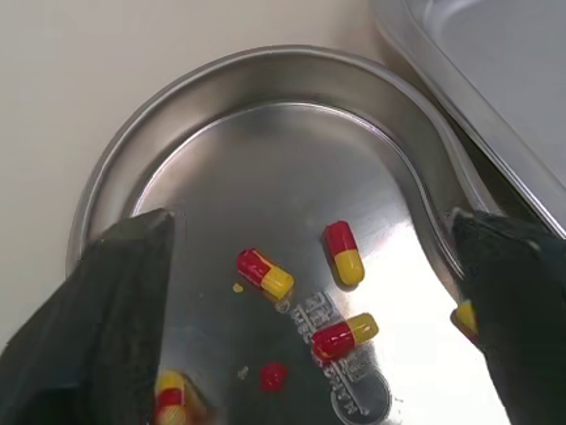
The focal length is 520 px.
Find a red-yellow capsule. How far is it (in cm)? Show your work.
Location: (335, 340)
Endpoints: (314, 350), (376, 326)
Size in the image = √((376 - 314)² + (350 - 326)²) = 66 px
True size ≈ 1.8 cm
Depth = focal length · true size / size in the image = 520 · 1.8 / 66 = 14.2 cm
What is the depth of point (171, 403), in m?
0.133
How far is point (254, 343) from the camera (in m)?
0.140
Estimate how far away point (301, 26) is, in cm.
19.8
